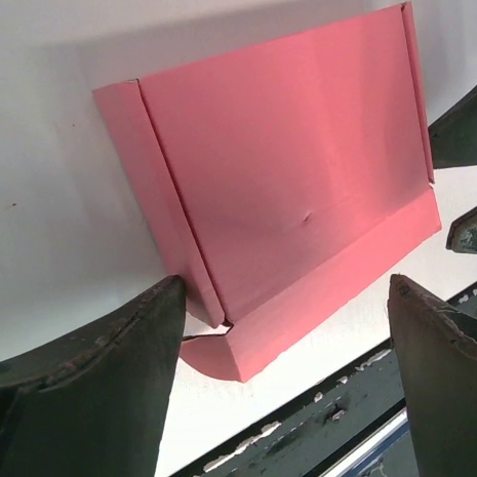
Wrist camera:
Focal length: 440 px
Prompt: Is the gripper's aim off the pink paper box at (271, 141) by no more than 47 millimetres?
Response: yes

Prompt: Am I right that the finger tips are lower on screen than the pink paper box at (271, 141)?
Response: Yes.

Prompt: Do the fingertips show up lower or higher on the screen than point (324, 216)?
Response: Lower.

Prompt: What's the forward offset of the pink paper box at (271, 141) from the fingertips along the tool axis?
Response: Approximately 34 millimetres.

